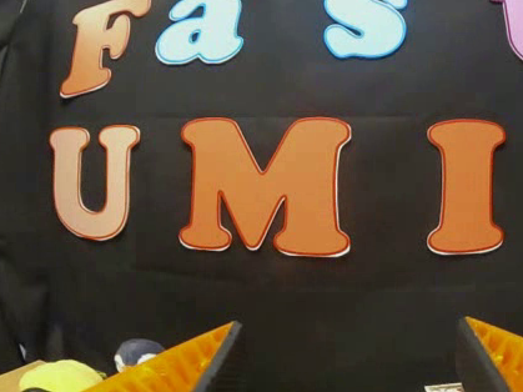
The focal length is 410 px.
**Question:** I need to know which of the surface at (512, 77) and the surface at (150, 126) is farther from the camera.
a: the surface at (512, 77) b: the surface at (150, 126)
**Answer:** b

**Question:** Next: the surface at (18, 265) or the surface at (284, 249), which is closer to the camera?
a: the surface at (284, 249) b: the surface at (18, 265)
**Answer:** a

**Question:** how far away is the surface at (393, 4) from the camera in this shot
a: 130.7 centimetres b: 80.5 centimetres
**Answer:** b

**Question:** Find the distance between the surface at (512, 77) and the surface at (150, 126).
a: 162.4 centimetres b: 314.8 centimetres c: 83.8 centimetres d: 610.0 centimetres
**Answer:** c

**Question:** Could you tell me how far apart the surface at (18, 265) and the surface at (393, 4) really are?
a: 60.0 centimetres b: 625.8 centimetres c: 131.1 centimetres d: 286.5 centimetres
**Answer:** c

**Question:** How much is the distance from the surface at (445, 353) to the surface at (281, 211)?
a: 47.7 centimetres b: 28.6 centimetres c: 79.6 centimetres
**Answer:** a

